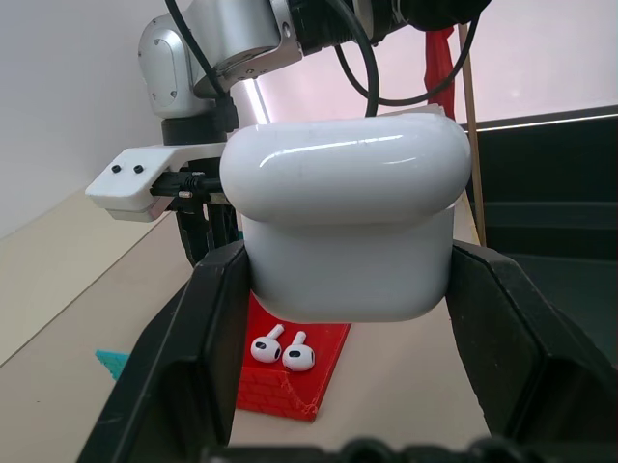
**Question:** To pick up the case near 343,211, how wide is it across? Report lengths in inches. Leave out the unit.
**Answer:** 2

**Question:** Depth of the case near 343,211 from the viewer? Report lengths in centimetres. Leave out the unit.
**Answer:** 8

